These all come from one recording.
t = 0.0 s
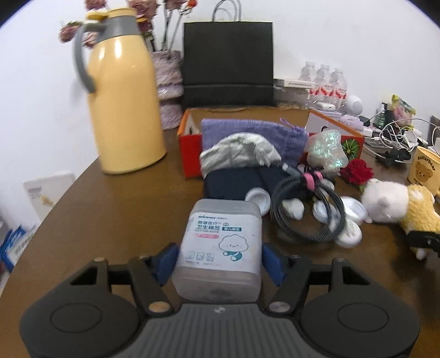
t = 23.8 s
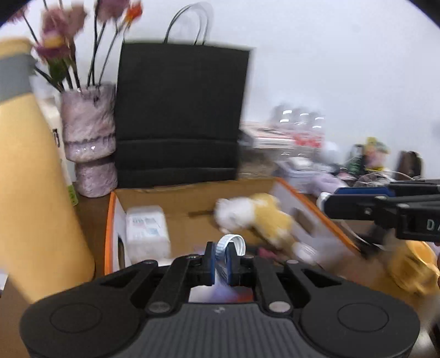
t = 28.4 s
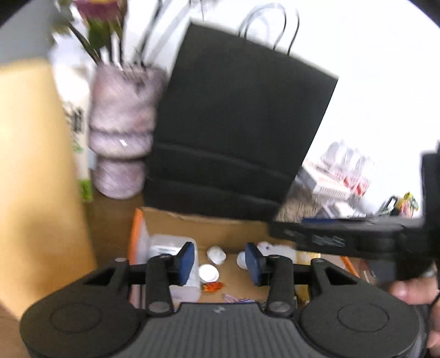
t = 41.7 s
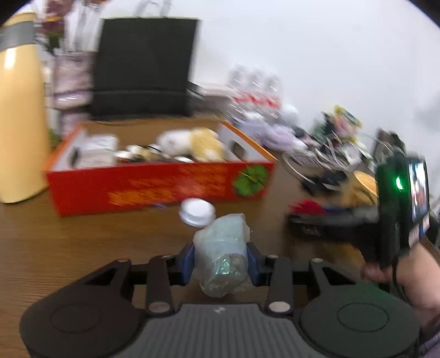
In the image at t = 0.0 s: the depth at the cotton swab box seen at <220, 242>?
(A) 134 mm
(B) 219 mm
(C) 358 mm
A
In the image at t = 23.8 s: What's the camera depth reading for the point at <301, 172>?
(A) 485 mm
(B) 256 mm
A
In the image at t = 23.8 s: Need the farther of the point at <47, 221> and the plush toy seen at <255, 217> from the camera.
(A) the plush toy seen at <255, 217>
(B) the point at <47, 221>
A
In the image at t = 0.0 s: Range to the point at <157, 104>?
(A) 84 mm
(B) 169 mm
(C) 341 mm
C
